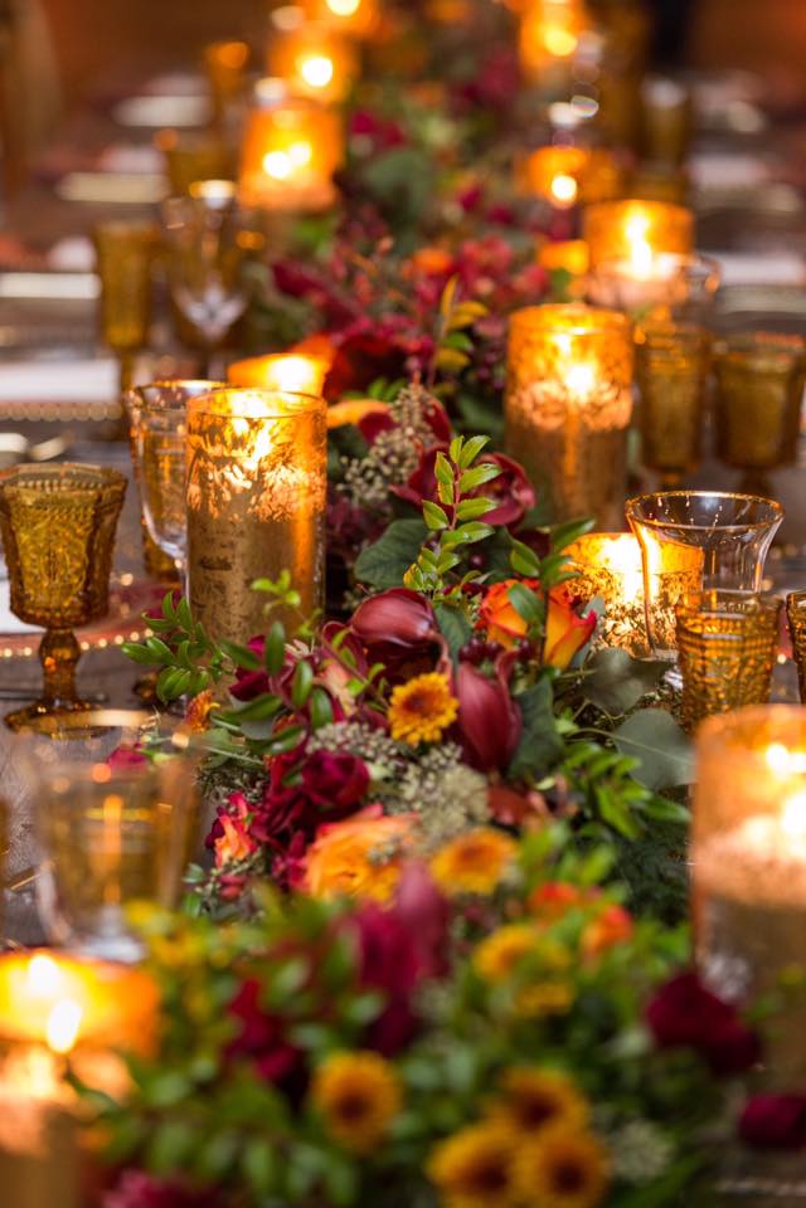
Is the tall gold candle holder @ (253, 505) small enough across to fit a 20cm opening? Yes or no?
Yes.
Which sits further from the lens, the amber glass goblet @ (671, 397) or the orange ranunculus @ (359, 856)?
the amber glass goblet
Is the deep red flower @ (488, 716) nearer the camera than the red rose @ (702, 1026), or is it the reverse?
The red rose is the nearer one.
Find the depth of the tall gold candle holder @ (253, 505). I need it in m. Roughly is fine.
1.78m from the camera.
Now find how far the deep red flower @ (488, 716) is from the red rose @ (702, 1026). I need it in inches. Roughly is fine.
My estimate is 12in.
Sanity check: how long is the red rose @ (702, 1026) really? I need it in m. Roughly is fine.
I'd put the red rose @ (702, 1026) at 0.05m.
